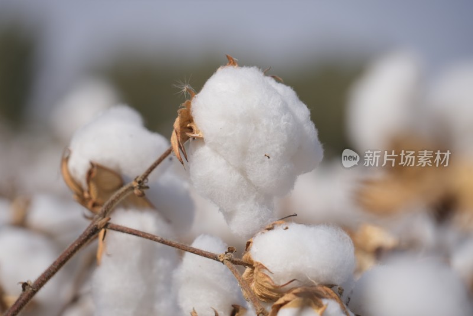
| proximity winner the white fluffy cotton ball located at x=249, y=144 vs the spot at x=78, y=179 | The white fluffy cotton ball located at x=249, y=144. |
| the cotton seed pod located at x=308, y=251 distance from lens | 42.5 cm. |
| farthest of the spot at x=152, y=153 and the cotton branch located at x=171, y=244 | The spot at x=152, y=153. |
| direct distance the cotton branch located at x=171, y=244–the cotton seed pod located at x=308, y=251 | 7.7 cm. |
